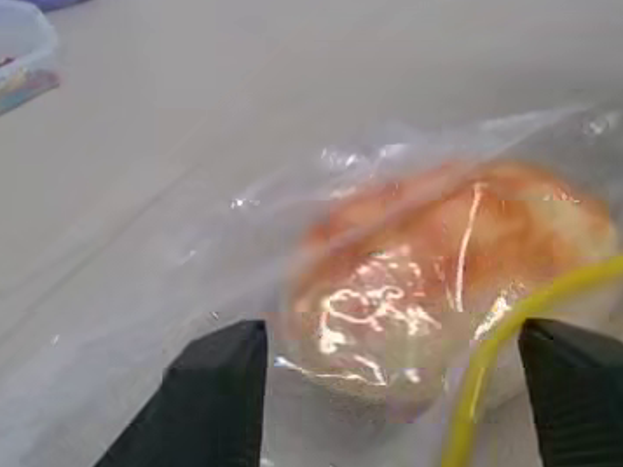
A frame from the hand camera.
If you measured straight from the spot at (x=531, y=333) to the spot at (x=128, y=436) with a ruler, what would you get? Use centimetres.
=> 5.7 cm
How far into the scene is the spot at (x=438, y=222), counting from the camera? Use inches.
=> 7.3 in
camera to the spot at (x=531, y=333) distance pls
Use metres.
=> 0.097 m
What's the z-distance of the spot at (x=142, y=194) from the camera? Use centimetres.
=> 28.2 cm
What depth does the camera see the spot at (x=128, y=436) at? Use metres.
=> 0.070 m
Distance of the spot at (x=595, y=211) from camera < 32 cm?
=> Yes
